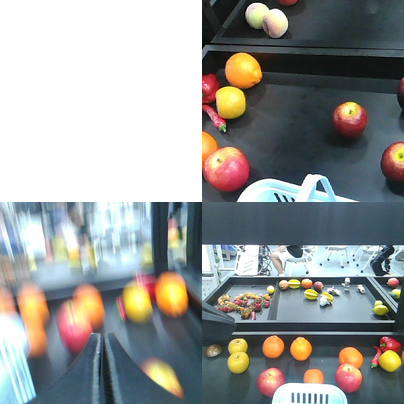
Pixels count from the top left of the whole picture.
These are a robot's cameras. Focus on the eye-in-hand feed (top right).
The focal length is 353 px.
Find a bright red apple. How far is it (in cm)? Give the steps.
Pixel: (227, 169)
Edges: (211, 185), (243, 154)
Span in pixels = √((243 − 211)² + (185 − 154)²) = 45 px
Real span ≈ 9.1 cm
Distance = focal length × real span ÷ span in pixels = 353 × 9.1 ÷ 45 = 71.4 cm
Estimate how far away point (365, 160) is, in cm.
73.8
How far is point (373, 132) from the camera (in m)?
0.77
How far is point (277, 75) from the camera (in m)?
0.97
